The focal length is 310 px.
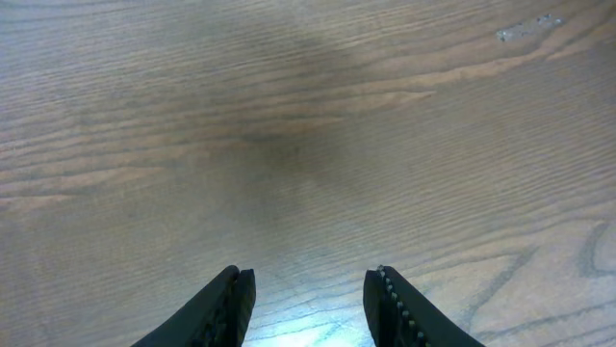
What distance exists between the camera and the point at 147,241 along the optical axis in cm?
28.3

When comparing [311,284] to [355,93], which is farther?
[355,93]

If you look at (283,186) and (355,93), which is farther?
(355,93)

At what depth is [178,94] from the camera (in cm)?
31.7

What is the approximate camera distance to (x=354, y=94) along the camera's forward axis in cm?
32.7

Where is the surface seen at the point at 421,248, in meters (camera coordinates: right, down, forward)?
(0.104, 0.070, 0.295)

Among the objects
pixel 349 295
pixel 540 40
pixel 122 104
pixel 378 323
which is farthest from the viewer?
pixel 540 40

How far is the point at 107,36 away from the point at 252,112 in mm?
178

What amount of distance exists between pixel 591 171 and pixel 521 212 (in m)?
0.09

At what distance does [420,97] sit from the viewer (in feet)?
1.08

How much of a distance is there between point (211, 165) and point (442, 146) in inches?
9.14

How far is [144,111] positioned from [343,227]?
0.746ft

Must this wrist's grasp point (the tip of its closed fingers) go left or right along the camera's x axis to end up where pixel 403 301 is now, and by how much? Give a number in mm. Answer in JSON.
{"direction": "right", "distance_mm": 23}

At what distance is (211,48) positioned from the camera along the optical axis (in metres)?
0.33

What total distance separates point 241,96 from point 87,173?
164 millimetres

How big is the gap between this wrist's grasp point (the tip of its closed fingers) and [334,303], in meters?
0.20

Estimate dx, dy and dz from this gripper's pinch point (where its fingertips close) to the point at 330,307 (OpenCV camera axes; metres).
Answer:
(0.019, 0.086, 0.183)

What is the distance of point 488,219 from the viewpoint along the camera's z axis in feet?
1.00

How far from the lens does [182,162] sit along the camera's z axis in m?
0.30

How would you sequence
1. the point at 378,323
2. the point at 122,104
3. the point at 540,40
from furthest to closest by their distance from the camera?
1. the point at 540,40
2. the point at 122,104
3. the point at 378,323

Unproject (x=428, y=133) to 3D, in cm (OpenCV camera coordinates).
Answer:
(12.2, -4.2, 32.2)

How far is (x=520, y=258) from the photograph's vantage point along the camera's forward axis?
29.7cm

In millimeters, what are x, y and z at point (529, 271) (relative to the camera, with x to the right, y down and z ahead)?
(209, 92, 294)

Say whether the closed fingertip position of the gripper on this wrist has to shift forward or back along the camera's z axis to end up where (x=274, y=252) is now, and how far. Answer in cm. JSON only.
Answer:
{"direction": "forward", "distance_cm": 19.2}

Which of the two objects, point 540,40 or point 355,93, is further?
point 540,40

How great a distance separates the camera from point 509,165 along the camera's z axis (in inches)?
12.52

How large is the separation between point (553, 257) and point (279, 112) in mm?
303
